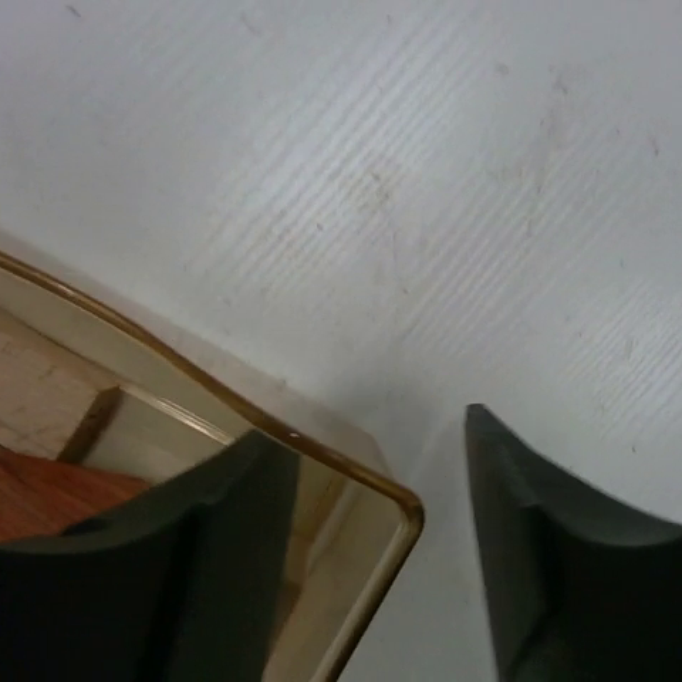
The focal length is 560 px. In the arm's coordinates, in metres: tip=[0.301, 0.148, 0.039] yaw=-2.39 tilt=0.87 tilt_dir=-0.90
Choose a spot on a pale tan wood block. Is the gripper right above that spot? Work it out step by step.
Pale tan wood block: pixel (16, 387)
Spot straight below the gripper: (379, 410)
Offset right in the picture ≈ -0.089 m
Offset up in the picture ≈ 0.010 m
Picture right, in the arm's axes = (cos(yaw), sin(yaw)) = (cos(-2.39), sin(-2.39)) = (-0.731, -0.683)
Picture up, in the arm's axes = (-sin(yaw), cos(yaw)) = (0.683, -0.731)
Move = offset right × picture right + offset up × picture up = -0.089 × (-0.731, -0.683) + 0.010 × (0.683, -0.731) = (0.072, 0.053) m
New position = tip + move = (0.301, 0.148) + (0.072, 0.053) = (0.373, 0.201) m
Length of the move = √(0.072² + 0.053²) = 0.089 m
Lined up (within 0.02 m)? 0.089 ≥ 0.02, so no
